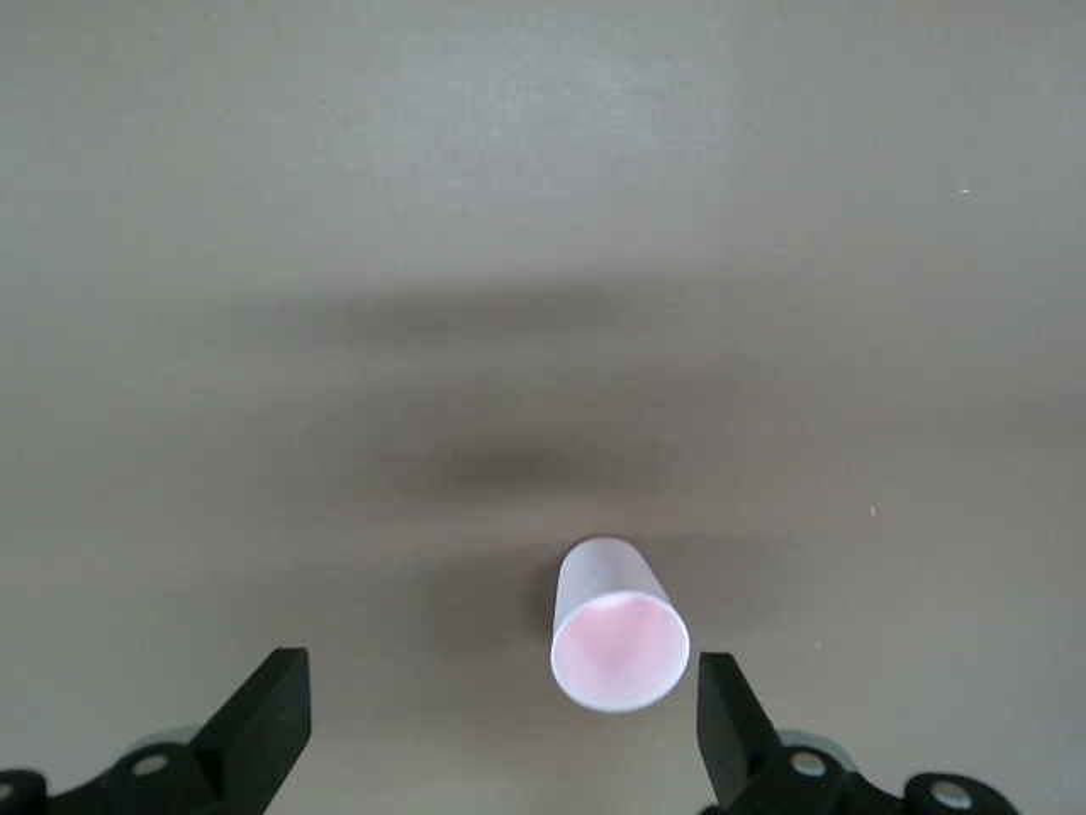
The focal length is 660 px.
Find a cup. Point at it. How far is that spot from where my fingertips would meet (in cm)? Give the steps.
Where the fingertips would meet: at (507, 663), depth ≈ 16.4 cm
Cup: at (638, 663), depth ≈ 38.2 cm
Ahead = object depth − fingertip depth = 38.2 − 16.4 = 21.8 cm
Right of the fingertips ≈ 6.3 cm
Down from the fingertips ≈ 8.2 cm
Distance = √(ahead² + right² + down²) = √(21.8² + 6.3² + 8.2²) = 24.1 cm
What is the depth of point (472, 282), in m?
0.367
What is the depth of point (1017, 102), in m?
0.356
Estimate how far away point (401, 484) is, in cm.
40.1
